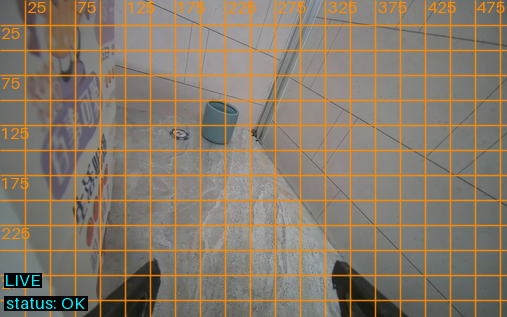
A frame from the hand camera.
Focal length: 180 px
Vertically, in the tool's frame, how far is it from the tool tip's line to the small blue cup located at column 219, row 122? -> I'd say 0.1 centimeters up.
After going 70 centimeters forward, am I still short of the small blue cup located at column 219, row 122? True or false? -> false
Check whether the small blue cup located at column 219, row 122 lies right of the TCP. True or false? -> false
